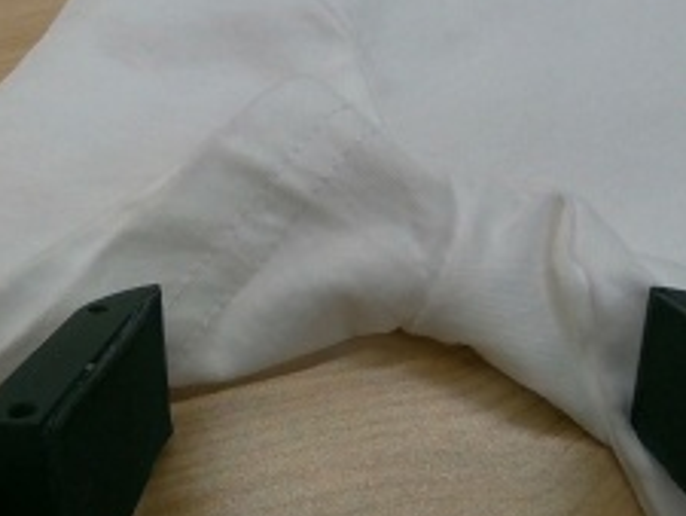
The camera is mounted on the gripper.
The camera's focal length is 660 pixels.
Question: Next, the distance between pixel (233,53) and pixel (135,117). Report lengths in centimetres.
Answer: about 2.8 cm

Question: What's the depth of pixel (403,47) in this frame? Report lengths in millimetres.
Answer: about 156 mm

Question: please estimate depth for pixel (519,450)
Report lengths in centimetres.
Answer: about 10.3 cm

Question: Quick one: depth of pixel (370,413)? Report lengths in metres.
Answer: about 0.107 m

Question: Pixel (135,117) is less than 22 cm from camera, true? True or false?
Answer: true

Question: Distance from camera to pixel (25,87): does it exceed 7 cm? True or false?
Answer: true

